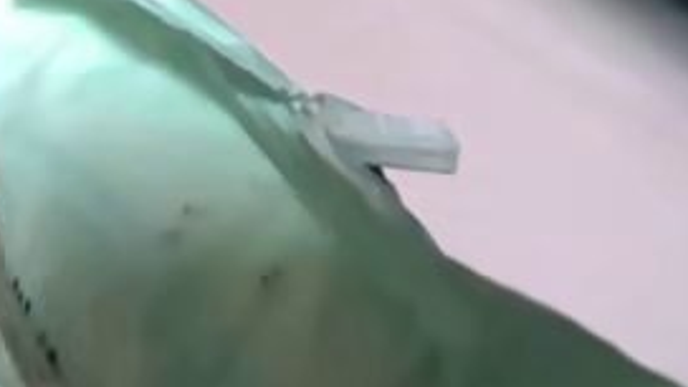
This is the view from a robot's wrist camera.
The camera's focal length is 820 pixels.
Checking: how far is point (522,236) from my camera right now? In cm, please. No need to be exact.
That's 59 cm.

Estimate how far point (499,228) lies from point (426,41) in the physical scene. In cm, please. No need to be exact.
Roughly 14 cm.

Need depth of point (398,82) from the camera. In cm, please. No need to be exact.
59 cm or so.

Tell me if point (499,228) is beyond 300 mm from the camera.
yes

